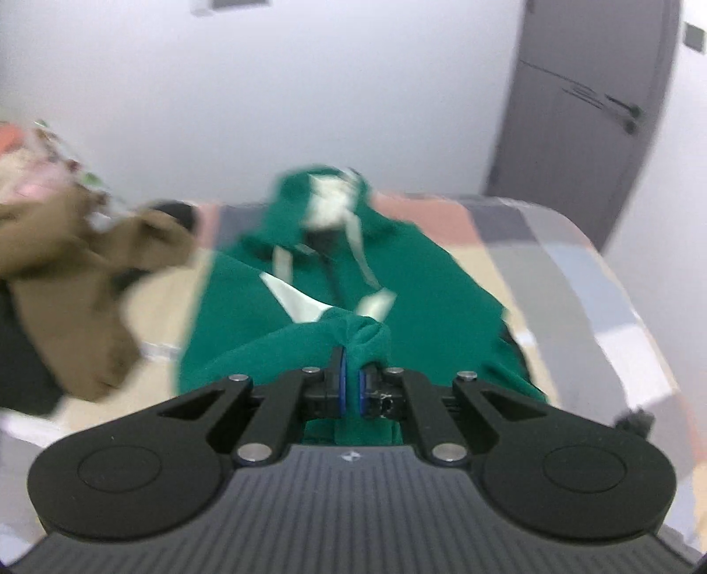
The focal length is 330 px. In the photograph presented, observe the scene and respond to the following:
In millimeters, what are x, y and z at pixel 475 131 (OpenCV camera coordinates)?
(692, -872, 1688)

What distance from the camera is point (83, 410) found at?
0.377 m

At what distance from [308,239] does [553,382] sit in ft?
1.733

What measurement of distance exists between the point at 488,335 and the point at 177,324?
52.5cm

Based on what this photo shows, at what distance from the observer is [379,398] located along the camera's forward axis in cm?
10.3

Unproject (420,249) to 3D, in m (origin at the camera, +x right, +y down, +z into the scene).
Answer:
(0.127, -0.065, 0.634)

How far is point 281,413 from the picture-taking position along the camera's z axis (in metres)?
0.078

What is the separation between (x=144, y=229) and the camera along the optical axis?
57.8cm

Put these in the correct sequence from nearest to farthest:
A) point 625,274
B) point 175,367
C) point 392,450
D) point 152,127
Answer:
point 392,450
point 175,367
point 625,274
point 152,127

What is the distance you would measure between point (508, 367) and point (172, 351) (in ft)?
1.809

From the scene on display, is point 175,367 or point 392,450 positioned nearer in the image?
point 392,450

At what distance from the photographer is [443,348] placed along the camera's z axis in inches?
18.81

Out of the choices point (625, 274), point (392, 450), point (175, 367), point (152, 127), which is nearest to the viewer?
point (392, 450)

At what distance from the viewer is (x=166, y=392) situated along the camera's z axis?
0.426 meters

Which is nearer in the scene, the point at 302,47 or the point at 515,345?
the point at 515,345

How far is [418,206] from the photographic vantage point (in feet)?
2.443

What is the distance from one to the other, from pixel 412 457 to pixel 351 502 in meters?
0.017

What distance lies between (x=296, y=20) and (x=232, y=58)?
341 mm

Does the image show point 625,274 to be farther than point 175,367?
Yes

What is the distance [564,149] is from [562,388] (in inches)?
52.71

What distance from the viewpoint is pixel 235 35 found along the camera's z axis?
1122 mm

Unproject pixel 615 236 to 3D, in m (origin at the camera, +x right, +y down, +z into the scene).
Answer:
(1.082, -0.191, 1.060)

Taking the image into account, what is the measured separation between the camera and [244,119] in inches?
56.37
